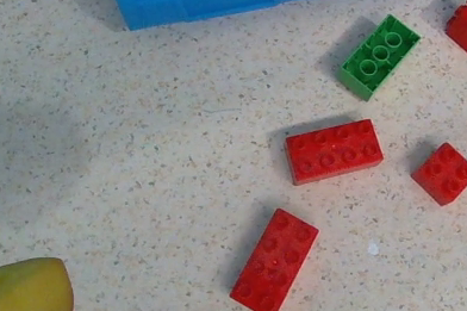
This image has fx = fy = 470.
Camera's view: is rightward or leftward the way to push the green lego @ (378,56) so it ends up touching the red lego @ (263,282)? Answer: leftward
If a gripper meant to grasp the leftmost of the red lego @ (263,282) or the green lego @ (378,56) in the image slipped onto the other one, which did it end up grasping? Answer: the green lego
